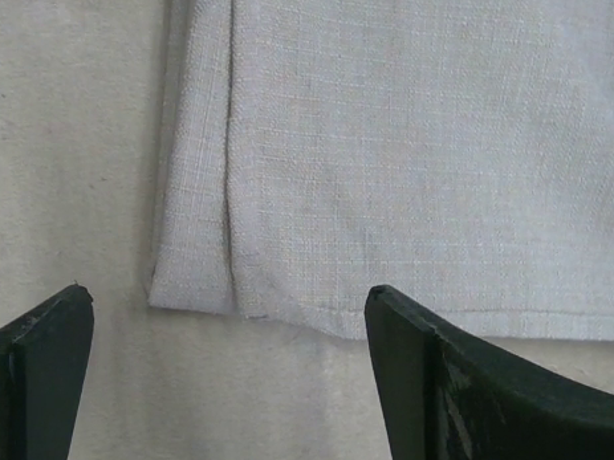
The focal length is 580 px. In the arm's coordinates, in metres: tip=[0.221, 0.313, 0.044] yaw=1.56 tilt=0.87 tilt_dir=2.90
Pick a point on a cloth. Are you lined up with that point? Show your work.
Cloth: pixel (468, 78)
Where the gripper would land if lowered vertically: (209, 284)
Error right in the picture ≈ 0.095 m
Error up in the picture ≈ 0.067 m
Picture right, in the arm's axes = (cos(yaw), sin(yaw)) = (cos(1.56), sin(1.56)) = (0.011, 1.000)
Picture up, in the arm's axes = (-sin(yaw), cos(yaw)) = (-1.000, 0.011)
Move = error right × picture right + error up × picture up = 0.095 × (0.011, 1.000) + 0.067 × (-1.000, 0.011) = (-0.066, 0.096) m
Goal = tip + move = (0.221, 0.313) + (-0.066, 0.096) = (0.155, 0.409) m
Distance to move = √((-0.066)² + 0.096²) = 0.116 m
Lined up (within 0.02 m)? 0.116 ≥ 0.02, so no
